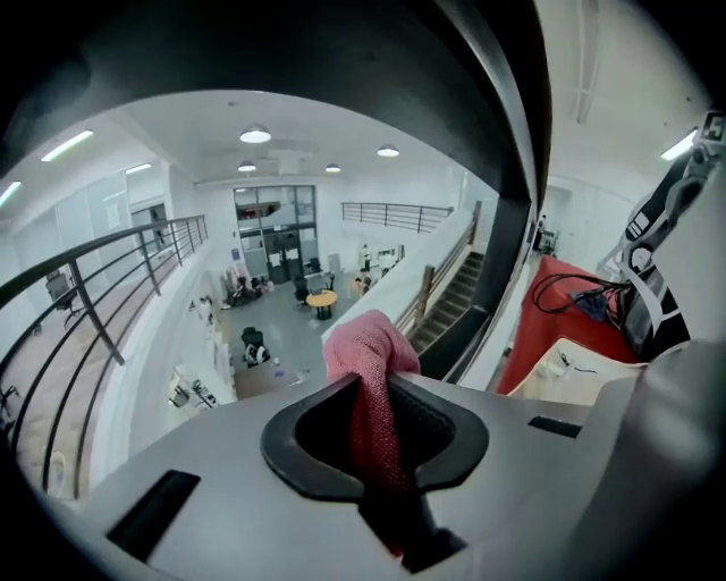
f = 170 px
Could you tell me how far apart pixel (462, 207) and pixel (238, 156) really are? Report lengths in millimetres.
7913 millimetres
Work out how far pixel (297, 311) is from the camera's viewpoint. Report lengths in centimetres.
589.8 centimetres
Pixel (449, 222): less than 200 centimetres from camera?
no
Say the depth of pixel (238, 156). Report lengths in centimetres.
421.0 centimetres
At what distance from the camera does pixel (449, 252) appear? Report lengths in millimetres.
3371 millimetres
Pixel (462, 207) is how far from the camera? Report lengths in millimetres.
5008 millimetres
